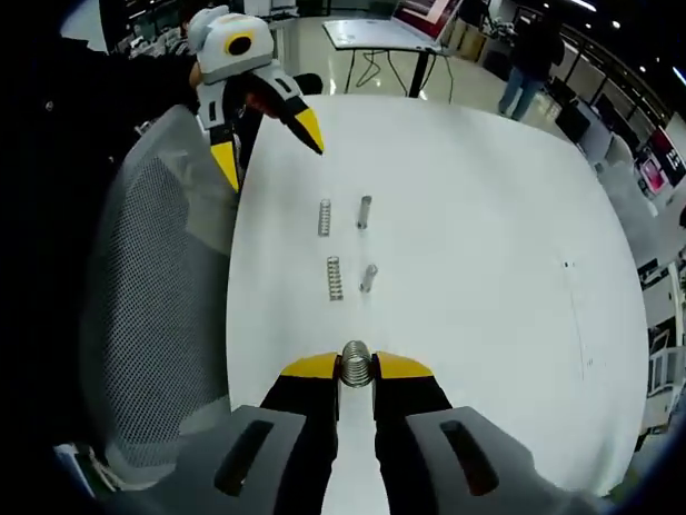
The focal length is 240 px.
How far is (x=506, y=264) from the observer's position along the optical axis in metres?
0.307

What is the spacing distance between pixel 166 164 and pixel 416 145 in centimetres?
42.7

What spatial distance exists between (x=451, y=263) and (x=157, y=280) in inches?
14.94

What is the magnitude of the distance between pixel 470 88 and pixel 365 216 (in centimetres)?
310.9

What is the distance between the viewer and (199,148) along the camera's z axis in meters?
0.278

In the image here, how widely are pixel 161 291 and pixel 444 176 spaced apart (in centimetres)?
46.2

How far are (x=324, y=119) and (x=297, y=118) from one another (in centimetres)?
28.3

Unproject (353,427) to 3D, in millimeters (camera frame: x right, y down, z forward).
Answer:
(10, 191, 215)

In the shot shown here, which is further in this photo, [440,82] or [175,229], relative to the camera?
[440,82]

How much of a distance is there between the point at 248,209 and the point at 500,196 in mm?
448

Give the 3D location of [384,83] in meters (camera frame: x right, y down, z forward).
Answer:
(0.374, -1.614, 1.740)

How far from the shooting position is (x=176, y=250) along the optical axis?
24.5 cm

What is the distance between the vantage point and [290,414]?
0.059m

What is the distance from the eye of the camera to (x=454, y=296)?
28.4cm

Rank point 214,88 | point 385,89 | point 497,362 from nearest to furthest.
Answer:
point 214,88
point 497,362
point 385,89

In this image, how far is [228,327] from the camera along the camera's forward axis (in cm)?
26.1

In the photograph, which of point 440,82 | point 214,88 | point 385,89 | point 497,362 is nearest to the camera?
point 214,88

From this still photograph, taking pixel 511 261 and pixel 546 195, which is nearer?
pixel 511 261

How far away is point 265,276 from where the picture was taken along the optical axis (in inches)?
11.38

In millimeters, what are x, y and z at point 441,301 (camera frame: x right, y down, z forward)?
(127, 57, 281)

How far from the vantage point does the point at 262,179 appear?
1.174ft

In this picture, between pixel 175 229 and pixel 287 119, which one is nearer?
pixel 287 119

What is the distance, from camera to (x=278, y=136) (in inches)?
16.01
